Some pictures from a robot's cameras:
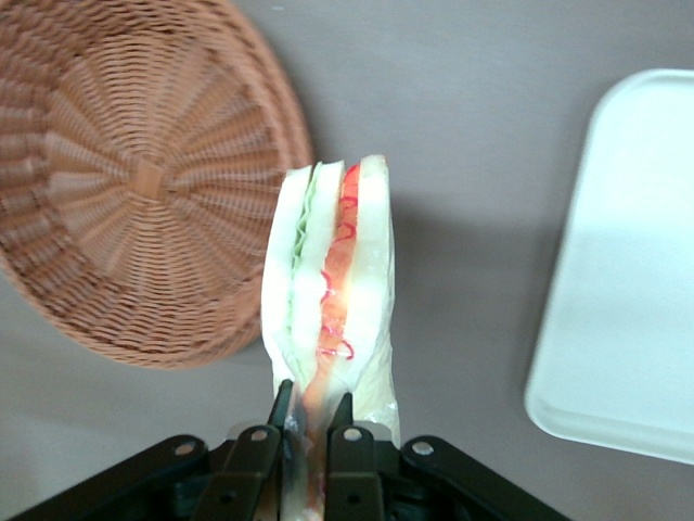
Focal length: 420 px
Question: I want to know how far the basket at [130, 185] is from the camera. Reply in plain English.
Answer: Looks like 0.348 m.

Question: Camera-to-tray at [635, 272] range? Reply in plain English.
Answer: About 0.292 m from the camera.

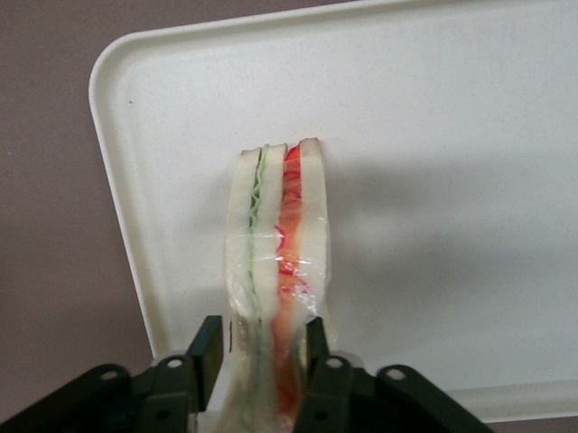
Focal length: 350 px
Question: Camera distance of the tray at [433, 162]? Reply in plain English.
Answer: 0.206 m or so.

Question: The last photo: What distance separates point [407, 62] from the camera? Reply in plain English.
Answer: It's roughly 0.193 m from the lens.

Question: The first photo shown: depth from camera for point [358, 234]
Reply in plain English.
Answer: I'd estimate 0.177 m.

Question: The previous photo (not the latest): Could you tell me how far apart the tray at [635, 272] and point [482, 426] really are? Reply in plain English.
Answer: approx 0.168 m

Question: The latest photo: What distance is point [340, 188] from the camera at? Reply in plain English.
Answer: Close to 0.211 m.

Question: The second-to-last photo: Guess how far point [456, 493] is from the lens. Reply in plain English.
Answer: Maybe 0.093 m.

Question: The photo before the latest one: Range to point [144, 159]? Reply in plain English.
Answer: I'd estimate 0.338 m.

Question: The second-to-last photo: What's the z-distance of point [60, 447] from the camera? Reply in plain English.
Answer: 0.472 m.

